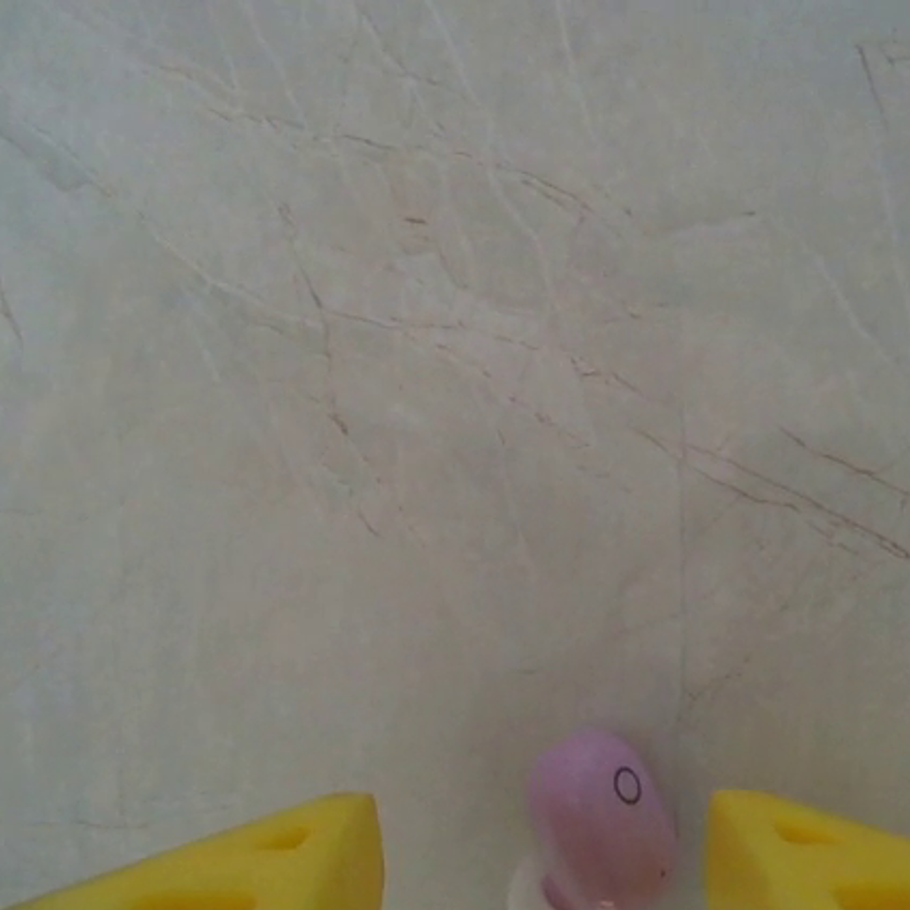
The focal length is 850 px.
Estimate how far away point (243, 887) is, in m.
0.07
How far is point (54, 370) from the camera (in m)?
0.13
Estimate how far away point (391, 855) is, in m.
0.12
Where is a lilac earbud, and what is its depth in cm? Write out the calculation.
Location: (602, 816)
Opposite edges: (537, 834), (674, 858)
Size in the image = √((674 - 537)² + (858 - 834)²) = 139 px
Physical size ≈ 1.7 cm
Distance from the camera = focal length · physical size / size in the image = 850 · 1.7 / 139 = 10.4 cm
